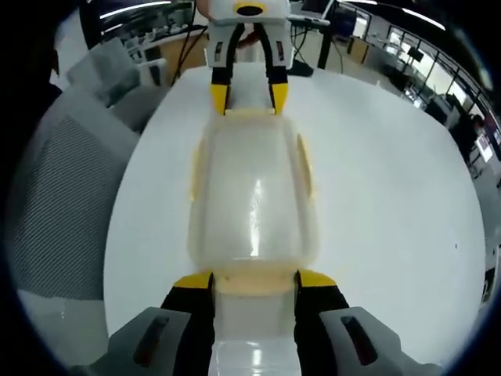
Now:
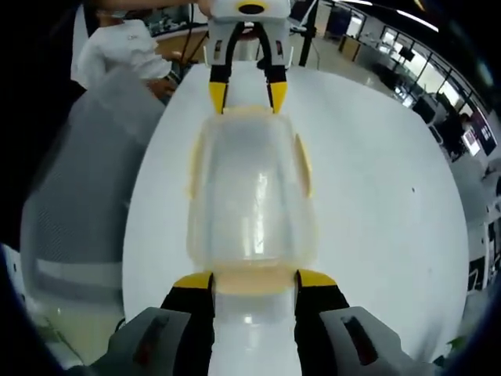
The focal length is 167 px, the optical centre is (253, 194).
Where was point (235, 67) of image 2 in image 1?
[237, 69]
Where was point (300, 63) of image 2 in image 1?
[319, 66]
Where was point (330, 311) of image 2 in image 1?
on the gripper
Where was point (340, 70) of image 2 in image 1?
[351, 74]
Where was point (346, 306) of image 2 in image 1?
on the gripper
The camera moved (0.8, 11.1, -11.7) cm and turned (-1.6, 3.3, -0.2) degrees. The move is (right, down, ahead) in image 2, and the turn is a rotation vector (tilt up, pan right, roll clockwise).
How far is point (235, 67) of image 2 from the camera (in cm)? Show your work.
In image 1: (237, 69)
Lens distortion: too large to triangulate
Estimated depth ≈ 41.3 cm
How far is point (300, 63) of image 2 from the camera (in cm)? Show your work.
In image 1: (319, 66)
Lens distortion: too large to triangulate
Estimated depth ≈ 61.7 cm
